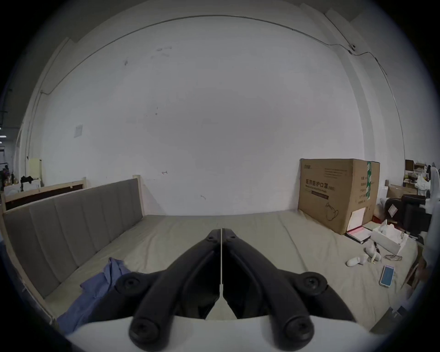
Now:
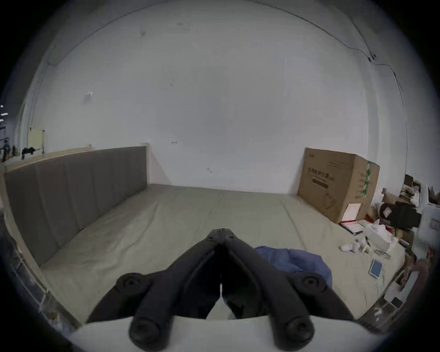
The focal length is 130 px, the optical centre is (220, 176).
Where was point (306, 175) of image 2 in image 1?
[305, 188]
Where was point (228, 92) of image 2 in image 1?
[213, 113]
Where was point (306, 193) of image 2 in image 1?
[306, 206]
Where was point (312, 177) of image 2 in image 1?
[310, 189]
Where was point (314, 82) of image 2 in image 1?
[299, 89]
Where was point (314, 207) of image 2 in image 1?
[317, 219]
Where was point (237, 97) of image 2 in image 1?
[223, 118]
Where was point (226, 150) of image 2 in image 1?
[217, 174]
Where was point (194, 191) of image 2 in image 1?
[190, 219]
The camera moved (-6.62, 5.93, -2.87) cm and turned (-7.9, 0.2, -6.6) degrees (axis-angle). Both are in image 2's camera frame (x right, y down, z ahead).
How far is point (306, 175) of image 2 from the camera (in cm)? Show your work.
Same point in image 1: (305, 188)
Lens distortion: too large to triangulate
Depth by eye ~ 109.3 cm
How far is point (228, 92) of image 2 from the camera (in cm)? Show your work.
Same point in image 1: (213, 113)
Lens distortion: too large to triangulate
Depth by eye ~ 98.7 cm
